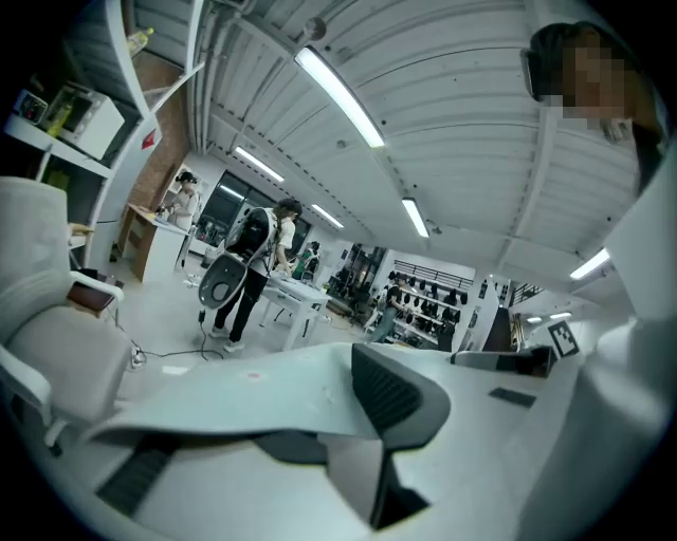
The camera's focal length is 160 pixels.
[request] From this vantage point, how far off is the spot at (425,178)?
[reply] That's 79.3 in.
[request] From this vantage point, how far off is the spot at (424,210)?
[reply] That's 109.6 in.
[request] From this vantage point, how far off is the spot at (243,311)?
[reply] That's 47.1 in.
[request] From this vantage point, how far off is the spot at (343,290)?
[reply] That's 201.0 in.
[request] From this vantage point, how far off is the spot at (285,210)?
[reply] That's 51.2 in.
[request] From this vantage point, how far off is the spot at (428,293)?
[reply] That's 136.3 in.
